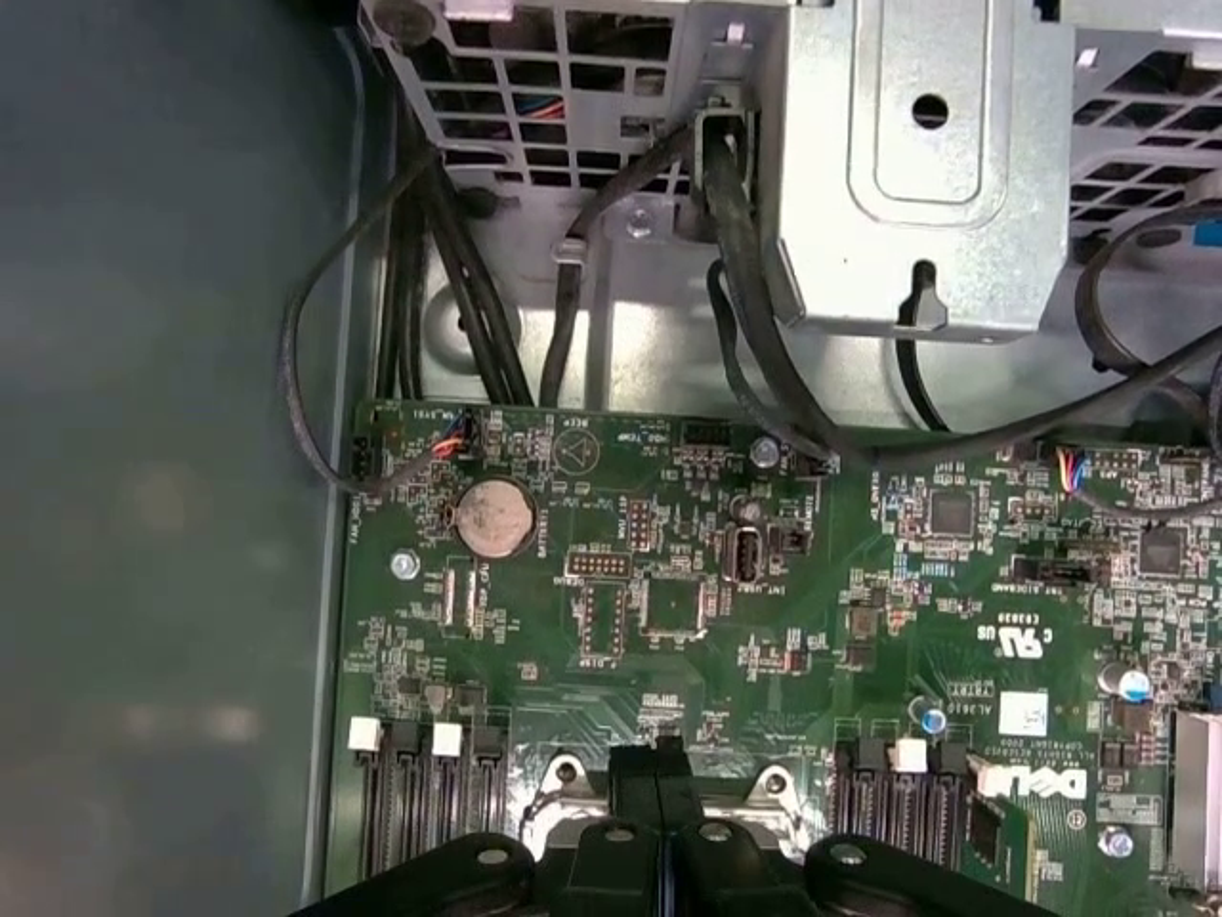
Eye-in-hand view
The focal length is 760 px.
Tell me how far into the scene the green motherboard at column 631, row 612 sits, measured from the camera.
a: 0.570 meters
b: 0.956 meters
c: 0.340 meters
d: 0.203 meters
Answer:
d
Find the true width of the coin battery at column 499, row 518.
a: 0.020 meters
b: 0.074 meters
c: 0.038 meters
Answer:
a
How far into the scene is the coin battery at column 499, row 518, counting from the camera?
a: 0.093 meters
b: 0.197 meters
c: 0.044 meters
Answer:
b
